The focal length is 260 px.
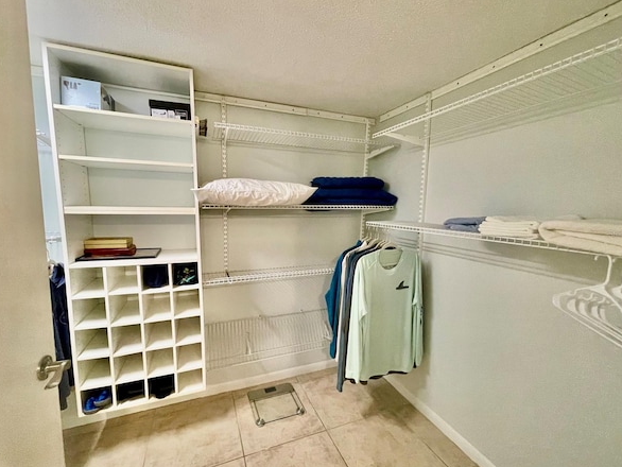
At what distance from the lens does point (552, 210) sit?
112 cm

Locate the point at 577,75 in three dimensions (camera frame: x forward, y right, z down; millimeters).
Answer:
(1020, 1050, -620)

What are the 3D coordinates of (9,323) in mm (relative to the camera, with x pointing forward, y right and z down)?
(604, -717, 213)

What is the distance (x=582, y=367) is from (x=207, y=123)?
230cm

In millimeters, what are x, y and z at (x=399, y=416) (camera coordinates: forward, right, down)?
(1797, 617, 1276)

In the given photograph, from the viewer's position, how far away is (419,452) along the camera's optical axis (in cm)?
153

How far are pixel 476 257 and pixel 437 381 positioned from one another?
0.89 metres

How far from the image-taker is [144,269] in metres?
1.49

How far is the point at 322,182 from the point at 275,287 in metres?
0.93

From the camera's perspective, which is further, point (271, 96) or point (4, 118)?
point (271, 96)

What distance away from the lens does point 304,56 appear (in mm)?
1291

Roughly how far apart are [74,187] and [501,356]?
97.4 inches

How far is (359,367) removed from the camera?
153cm

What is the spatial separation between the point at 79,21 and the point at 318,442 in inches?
97.0

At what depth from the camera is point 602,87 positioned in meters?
0.99

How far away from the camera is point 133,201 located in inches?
65.7

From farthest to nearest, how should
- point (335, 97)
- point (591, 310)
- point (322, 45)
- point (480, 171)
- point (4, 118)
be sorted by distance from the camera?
point (335, 97)
point (480, 171)
point (322, 45)
point (591, 310)
point (4, 118)

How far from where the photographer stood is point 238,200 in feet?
5.00

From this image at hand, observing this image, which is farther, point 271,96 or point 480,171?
point 271,96

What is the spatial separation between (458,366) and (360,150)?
172 cm

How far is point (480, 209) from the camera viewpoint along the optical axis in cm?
141

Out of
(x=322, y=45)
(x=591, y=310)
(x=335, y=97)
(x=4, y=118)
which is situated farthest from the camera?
(x=335, y=97)

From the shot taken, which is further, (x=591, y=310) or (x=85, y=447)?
(x=85, y=447)
